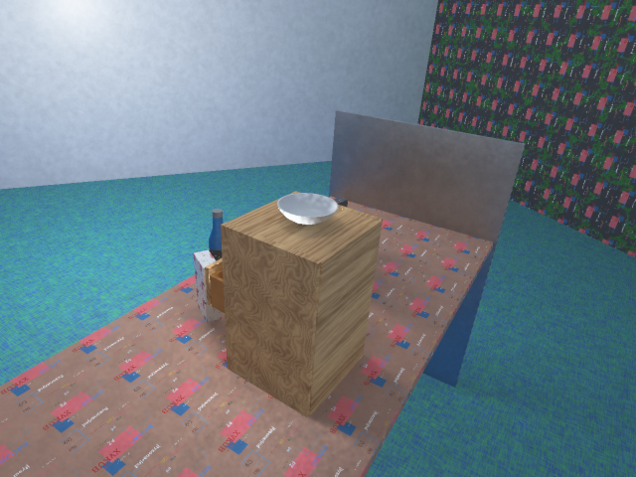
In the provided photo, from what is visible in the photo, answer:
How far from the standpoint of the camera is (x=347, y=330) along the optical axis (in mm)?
942

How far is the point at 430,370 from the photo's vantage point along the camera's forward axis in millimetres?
2105

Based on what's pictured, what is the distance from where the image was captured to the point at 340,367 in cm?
97.7

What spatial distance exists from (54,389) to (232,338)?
1.298 feet

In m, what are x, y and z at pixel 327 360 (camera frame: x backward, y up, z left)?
(-0.899, -0.254, -0.020)

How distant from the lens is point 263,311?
0.867 metres

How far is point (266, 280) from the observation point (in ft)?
2.719

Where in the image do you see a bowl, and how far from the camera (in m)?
[307, 208], 0.930 m

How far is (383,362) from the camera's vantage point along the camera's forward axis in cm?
107.3

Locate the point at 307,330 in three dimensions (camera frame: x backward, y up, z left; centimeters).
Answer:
(-81.3, -17.3, 2.0)

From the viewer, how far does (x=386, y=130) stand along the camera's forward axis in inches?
69.95

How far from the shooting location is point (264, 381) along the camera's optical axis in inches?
37.47

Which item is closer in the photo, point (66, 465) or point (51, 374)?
point (66, 465)

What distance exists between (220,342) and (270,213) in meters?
0.400

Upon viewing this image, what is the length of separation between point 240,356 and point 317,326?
0.259 meters

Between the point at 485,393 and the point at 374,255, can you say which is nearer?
the point at 374,255

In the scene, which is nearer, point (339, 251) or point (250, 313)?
point (339, 251)

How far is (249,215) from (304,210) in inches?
4.62
